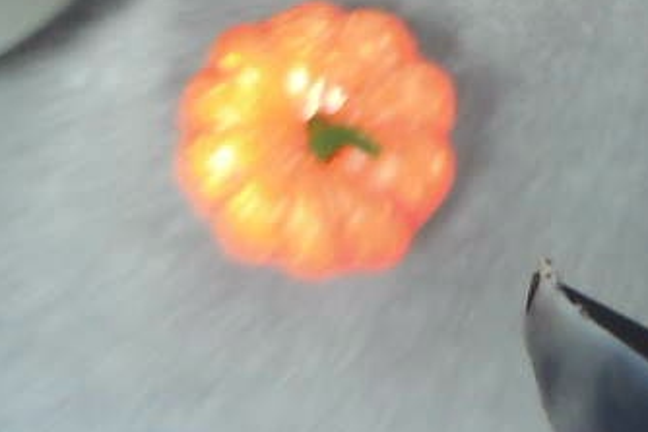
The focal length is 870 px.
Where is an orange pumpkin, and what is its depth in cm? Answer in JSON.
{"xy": [315, 159], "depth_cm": 24.2}
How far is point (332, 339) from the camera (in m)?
0.278
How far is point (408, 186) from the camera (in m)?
0.241
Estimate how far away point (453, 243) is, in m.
0.278
